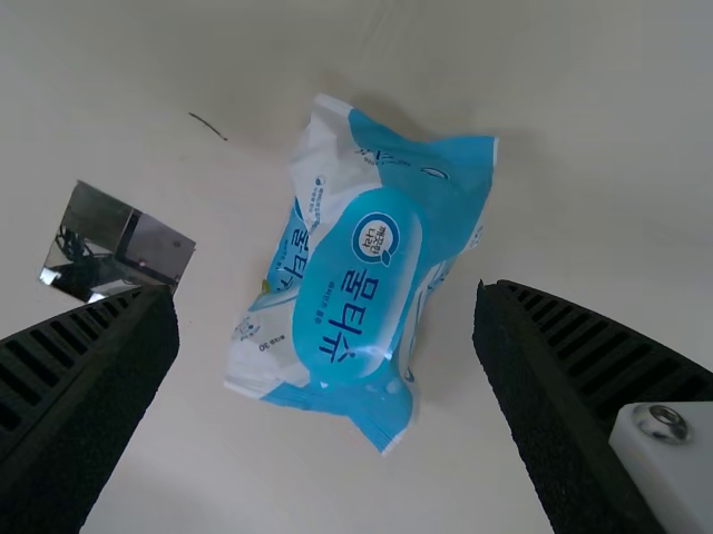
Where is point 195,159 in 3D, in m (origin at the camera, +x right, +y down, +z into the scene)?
(-0.082, -0.054, 0.221)

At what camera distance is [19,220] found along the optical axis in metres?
0.231

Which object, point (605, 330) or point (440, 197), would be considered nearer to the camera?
point (605, 330)

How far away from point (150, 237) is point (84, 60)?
94 millimetres

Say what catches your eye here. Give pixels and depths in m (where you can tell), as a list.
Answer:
- scanner window (123,243)
- whole pack (362,279): 0.165 m

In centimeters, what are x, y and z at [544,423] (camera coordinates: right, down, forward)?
(3.2, 2.7, 7.5)

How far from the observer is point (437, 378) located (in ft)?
0.751

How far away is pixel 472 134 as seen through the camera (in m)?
0.210

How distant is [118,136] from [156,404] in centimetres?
14.5

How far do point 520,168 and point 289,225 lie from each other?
4.55 inches

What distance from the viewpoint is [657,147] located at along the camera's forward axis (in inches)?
8.10

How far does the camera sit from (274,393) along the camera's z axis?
195 millimetres

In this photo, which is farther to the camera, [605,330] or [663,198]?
[663,198]

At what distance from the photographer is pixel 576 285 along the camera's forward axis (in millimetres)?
217

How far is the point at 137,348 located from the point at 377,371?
94mm

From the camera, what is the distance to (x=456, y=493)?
0.778ft

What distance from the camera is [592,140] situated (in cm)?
20.7
